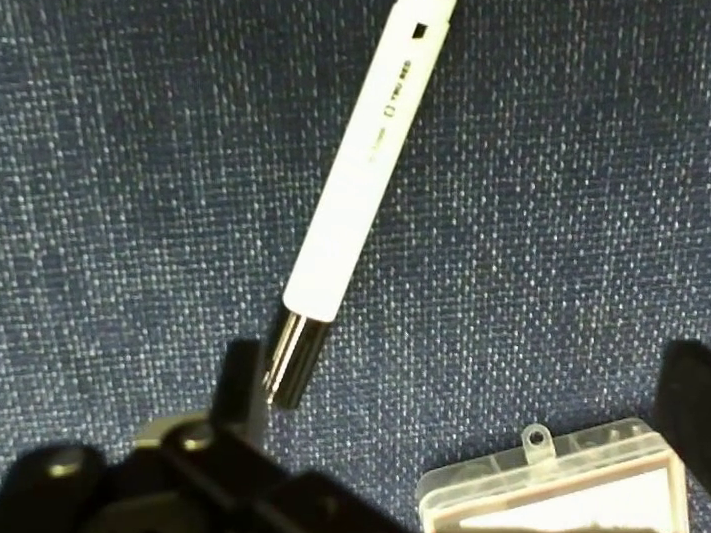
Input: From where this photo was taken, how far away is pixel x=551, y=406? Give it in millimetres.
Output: About 273 mm.
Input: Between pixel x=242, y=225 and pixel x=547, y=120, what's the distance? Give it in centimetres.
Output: About 10.3 cm.
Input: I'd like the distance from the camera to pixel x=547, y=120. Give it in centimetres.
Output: About 23.8 cm.
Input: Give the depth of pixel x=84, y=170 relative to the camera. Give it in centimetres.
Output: About 22.2 cm.
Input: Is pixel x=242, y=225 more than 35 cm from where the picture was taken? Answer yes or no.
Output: No.
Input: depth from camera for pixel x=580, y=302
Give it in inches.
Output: About 10.2 in.
